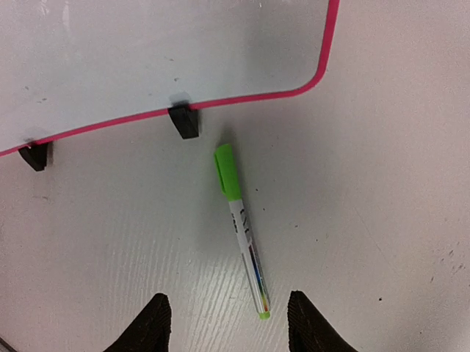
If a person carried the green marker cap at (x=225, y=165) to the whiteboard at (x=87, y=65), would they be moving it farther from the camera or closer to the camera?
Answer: Closer.
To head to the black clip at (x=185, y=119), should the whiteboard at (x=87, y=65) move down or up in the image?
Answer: Down.
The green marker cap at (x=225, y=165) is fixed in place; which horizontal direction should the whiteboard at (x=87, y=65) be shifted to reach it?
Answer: Right.
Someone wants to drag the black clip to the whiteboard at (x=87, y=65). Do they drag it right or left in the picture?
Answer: Left.
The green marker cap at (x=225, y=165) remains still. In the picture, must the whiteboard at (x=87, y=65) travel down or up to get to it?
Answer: Down.
